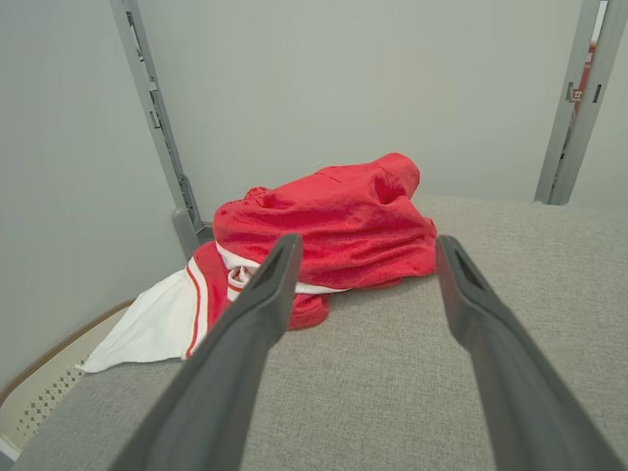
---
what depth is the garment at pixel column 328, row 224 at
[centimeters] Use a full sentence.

The garment at pixel column 328, row 224 is at a depth of 29.7 cm.

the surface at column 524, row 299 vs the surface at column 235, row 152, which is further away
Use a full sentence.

Between the surface at column 235, row 152 and the surface at column 524, row 299, the one that lies farther from the camera is the surface at column 235, row 152.

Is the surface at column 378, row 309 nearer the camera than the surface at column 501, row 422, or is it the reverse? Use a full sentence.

Comparing the surface at column 378, row 309 with the surface at column 501, row 422, the nearer to the camera is the surface at column 501, row 422.

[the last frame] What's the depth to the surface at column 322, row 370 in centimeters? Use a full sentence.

The distance between the lens and the surface at column 322, row 370 is 26.0 cm.

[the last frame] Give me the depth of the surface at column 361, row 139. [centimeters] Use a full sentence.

The distance from the camera to the surface at column 361, row 139 is 78.3 cm.

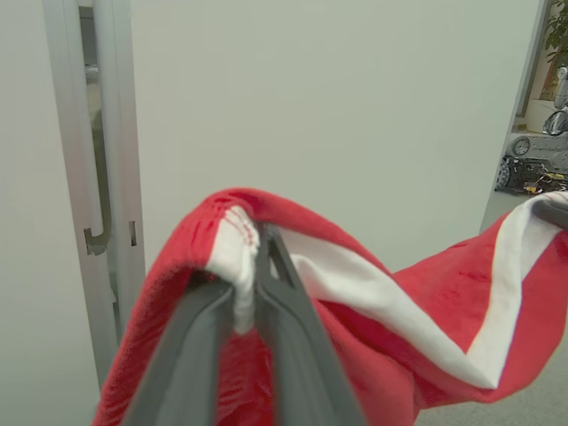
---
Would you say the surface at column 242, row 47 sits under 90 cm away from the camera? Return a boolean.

true

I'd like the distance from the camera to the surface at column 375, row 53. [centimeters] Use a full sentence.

Seen from the camera, the surface at column 375, row 53 lies at a depth of 62.4 cm.

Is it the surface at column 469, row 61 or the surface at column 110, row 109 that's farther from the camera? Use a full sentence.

In terms of distance to the camera, between the surface at column 469, row 61 and the surface at column 110, row 109 the larger belongs to the surface at column 469, row 61.

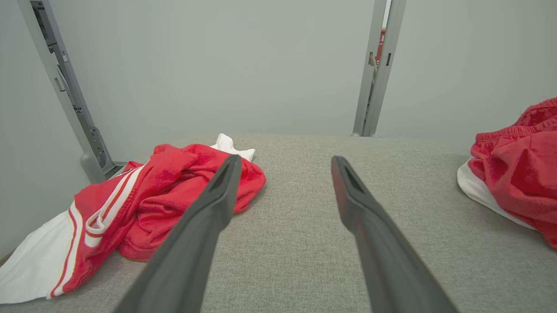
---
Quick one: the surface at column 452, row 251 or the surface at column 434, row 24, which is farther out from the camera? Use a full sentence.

Comparing how far the surface at column 434, row 24 and the surface at column 452, row 251 are from the camera, the farther is the surface at column 434, row 24.

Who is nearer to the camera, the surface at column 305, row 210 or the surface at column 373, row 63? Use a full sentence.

In this photo, of the surface at column 305, row 210 and the surface at column 373, row 63, the one closer to the camera is the surface at column 305, row 210.

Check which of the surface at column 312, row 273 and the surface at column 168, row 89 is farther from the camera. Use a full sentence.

Looking at the surface at column 312, row 273 and the surface at column 168, row 89, the one further back is the surface at column 168, row 89.

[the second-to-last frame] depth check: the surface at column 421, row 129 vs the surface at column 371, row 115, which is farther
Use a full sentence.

In terms of distance to the camera, between the surface at column 421, row 129 and the surface at column 371, row 115 the larger belongs to the surface at column 421, row 129.

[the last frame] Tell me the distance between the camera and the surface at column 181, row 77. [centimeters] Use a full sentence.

The distance from the camera to the surface at column 181, row 77 comes out to 71.3 cm.

